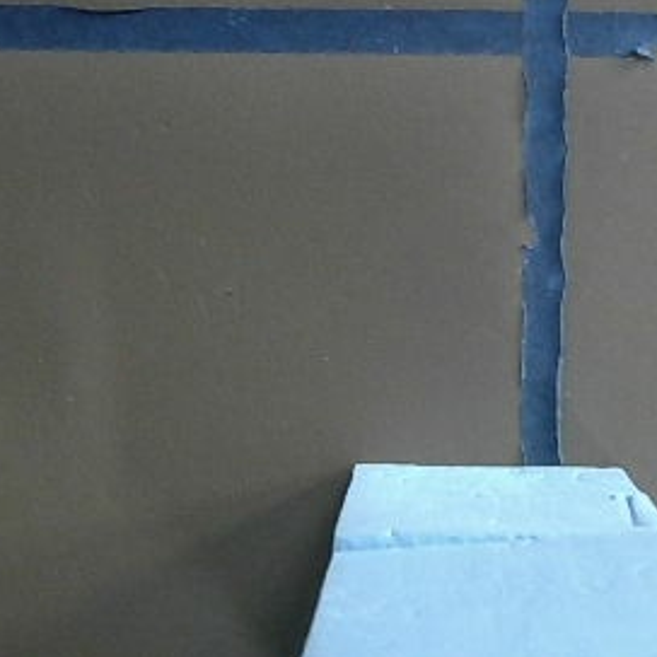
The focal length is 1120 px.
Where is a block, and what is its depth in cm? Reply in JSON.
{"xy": [397, 503], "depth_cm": 21.3}
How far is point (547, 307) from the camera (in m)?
0.250
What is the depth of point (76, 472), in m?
0.245
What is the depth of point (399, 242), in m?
0.248
